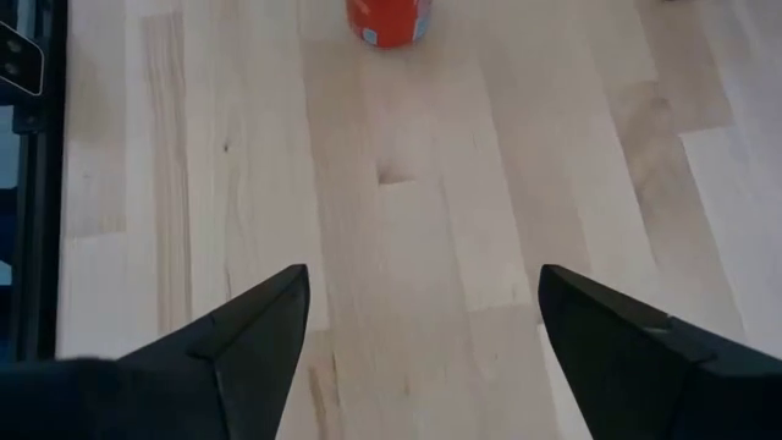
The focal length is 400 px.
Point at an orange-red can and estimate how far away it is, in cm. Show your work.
Position in the image: (389, 22)
Edges: (350, 23), (428, 23)
Size in the image = 428 − 350 = 78 px
True size ≈ 6.0 cm
Distance from the camera = focal length × true size / size in the image = 400 × 6.0 / 78 = 30.8 cm
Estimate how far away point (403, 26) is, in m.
0.294
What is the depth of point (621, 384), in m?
0.076
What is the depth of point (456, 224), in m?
0.288
